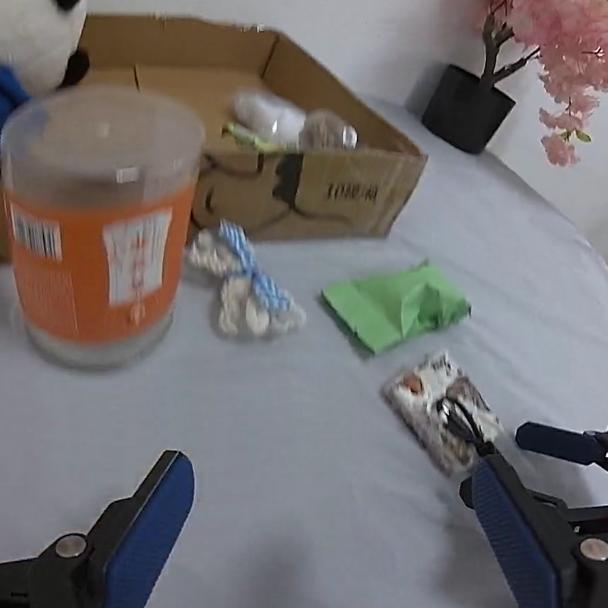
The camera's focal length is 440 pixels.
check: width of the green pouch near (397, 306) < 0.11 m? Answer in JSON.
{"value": true}
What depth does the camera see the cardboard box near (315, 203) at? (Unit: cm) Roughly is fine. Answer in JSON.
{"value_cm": 28}
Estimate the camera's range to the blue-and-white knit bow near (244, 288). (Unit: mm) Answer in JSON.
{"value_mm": 222}
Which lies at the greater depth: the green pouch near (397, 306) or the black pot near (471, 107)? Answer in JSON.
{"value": "black pot"}
